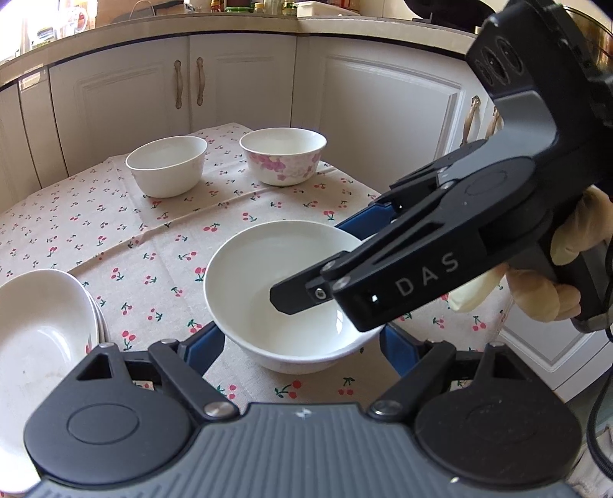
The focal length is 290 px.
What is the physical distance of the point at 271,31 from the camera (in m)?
0.66

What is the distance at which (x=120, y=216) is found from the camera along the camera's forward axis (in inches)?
11.35

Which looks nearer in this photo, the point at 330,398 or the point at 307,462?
the point at 307,462

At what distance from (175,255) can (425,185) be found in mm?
215

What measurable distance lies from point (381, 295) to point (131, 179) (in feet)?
1.33

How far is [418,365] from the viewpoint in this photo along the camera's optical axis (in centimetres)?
8.3

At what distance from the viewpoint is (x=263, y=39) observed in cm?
66.4

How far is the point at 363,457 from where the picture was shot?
0.137 ft

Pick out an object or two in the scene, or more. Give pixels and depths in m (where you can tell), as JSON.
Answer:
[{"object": "plain white bowl", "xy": [268, 276], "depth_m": 0.198}, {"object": "pink-flowered bowl", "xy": [284, 153]}]

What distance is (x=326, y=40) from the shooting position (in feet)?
2.17

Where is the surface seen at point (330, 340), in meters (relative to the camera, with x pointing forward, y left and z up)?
(0.171, -0.016, -0.051)

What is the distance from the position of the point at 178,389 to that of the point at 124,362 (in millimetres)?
28

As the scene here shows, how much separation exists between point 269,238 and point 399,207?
0.09 metres

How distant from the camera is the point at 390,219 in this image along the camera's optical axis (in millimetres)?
191

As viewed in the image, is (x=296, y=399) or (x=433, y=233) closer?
(x=433, y=233)

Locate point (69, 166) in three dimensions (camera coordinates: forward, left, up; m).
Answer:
(0.509, 0.589, 0.229)

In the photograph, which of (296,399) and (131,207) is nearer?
(296,399)

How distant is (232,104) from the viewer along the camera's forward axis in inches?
29.44
